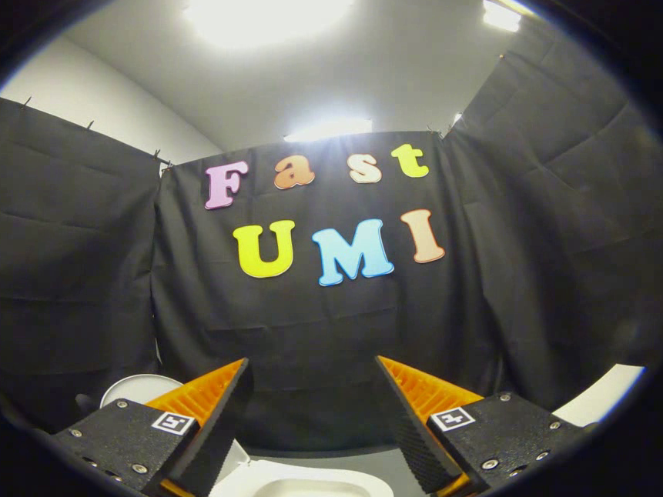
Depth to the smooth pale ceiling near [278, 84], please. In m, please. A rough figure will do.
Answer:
2.05 m.
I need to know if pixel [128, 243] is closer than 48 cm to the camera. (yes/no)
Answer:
No.
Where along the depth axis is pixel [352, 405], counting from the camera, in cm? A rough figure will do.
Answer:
93 cm.
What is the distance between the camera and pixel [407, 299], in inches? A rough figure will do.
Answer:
43 in.
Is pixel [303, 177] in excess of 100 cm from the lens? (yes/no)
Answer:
Yes.
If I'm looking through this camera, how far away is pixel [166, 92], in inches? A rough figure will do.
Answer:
68 in.
